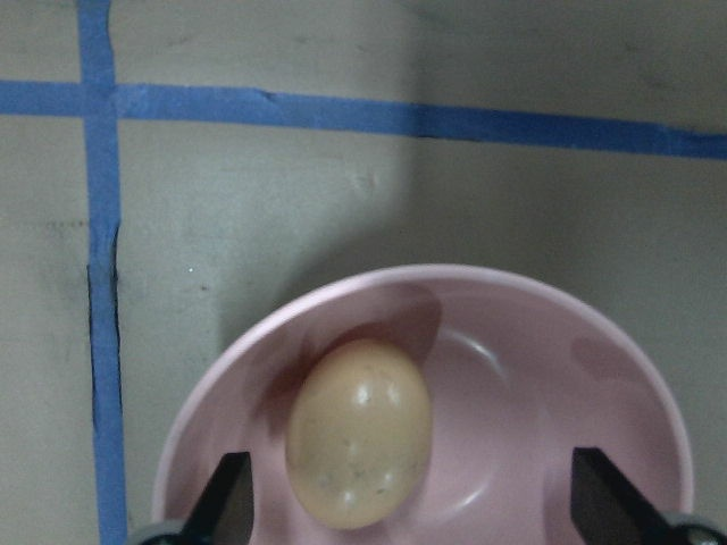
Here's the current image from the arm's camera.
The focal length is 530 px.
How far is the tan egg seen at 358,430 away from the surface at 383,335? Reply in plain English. The real-world distance between the tan egg seen at 358,430 and the surface at 383,335 is approximately 3.2 cm.
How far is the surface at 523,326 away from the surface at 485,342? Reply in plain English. The real-world distance between the surface at 523,326 and the surface at 485,342 is approximately 1.9 cm.
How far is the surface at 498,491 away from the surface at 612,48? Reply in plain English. The real-world distance between the surface at 498,491 and the surface at 612,48 is approximately 14.7 cm.
